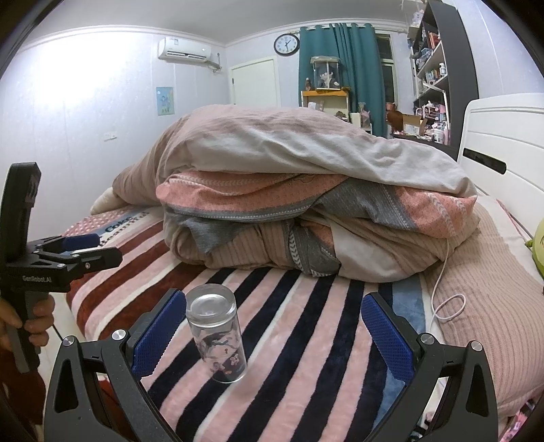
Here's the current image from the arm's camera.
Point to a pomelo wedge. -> This image doesn't seem to have a pomelo wedge in it.
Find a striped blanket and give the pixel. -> (306, 340)
